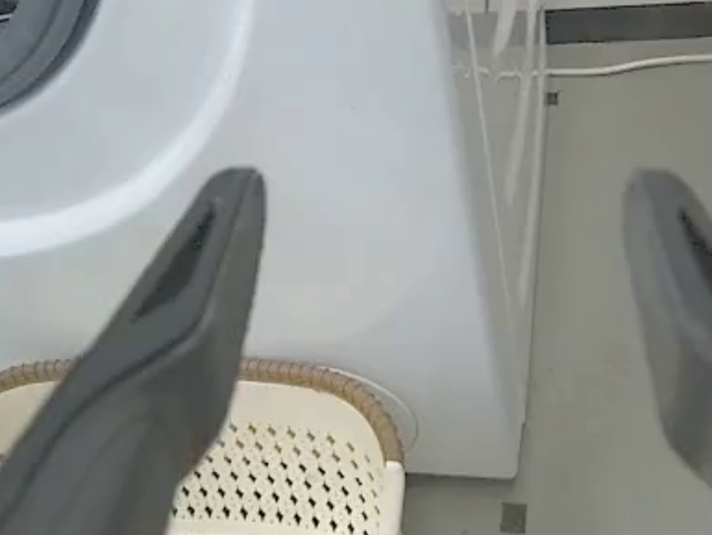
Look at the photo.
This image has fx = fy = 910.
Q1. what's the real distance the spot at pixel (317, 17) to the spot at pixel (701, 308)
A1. around 11.6 inches

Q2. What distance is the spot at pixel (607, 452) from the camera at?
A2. around 24.5 inches

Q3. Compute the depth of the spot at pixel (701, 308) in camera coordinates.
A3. around 3.5 inches

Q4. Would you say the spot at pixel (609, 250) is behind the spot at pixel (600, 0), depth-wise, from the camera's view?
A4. no

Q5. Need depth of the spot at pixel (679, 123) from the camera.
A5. around 32.7 inches

